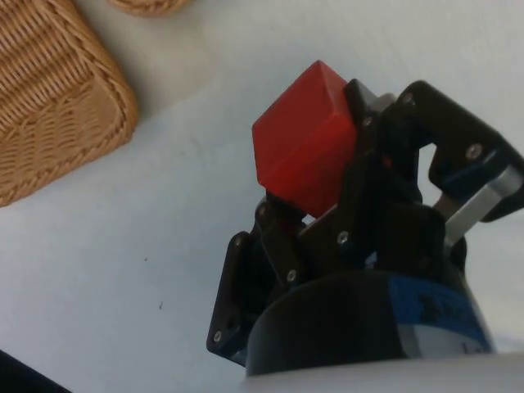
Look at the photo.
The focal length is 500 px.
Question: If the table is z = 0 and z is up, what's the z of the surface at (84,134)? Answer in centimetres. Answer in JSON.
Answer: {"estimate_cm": 4.8}

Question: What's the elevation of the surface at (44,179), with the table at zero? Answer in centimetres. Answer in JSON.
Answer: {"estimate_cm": 6.3}

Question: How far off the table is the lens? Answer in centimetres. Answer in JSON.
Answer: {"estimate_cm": 36.4}

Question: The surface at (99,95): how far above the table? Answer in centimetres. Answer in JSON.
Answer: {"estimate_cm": 2.2}

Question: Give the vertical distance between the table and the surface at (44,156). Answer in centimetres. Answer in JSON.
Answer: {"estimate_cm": 4.8}

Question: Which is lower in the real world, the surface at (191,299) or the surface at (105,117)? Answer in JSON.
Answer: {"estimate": "surface at (191,299)"}

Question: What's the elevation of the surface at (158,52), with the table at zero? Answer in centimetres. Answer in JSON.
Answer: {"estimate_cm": 0.0}

